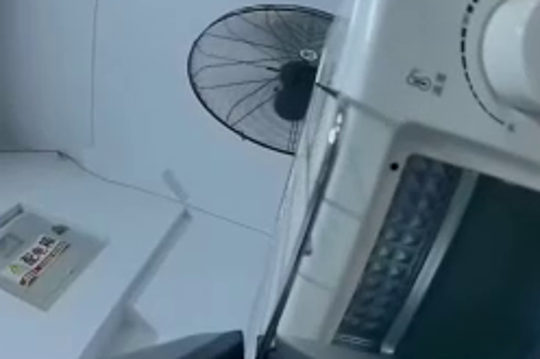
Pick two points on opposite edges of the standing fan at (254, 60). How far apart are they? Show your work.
Real size ≈ 46.1 cm
Opposite edges: (235, 133), (269, 5)
Size in pixels = √((269 - 235)² + (133 - 5)²) = 132 px
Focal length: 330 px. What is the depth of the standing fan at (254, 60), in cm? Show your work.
Depth = focal length × real size / size in pixels = 330 × 46.1 / 132 = 115.2 cm
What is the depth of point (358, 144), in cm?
11.3
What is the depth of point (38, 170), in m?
1.753
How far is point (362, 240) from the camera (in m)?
0.113
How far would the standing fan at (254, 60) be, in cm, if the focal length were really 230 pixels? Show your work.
Depth = focal length × real size / size in pixels = 230 × 46.1 / 132 = 80.3 cm
